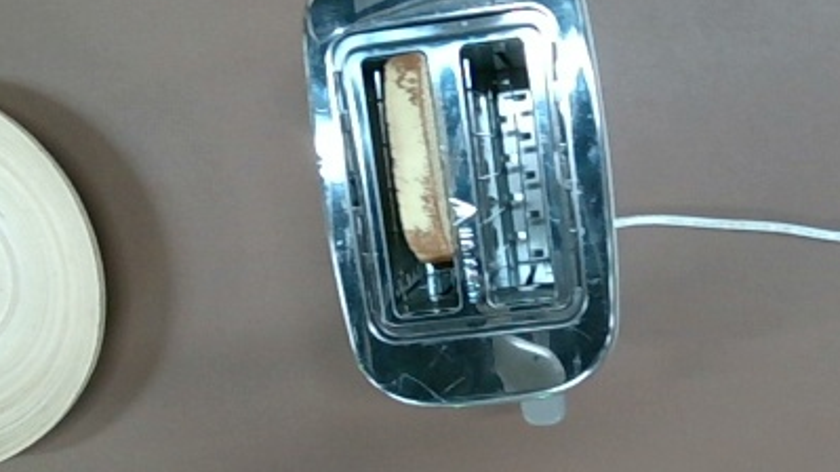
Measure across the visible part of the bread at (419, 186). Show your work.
True size ~ 11.2 cm
Edge pixels: (399, 55), (432, 263)
Apparent size = sqrt((432 - 399)**2 + (263 - 55)**2) = 211 px
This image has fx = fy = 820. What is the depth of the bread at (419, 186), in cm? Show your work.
Depth = focal length * true size / apparent size = 820 * 11.2 / 211 = 43.5 cm
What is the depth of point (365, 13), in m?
0.422
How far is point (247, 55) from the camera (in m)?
0.606
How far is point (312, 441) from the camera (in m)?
0.646
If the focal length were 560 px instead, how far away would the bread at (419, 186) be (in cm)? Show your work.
Depth = focal length * true size / apparent size = 560 * 11.2 / 211 = 29.7 cm
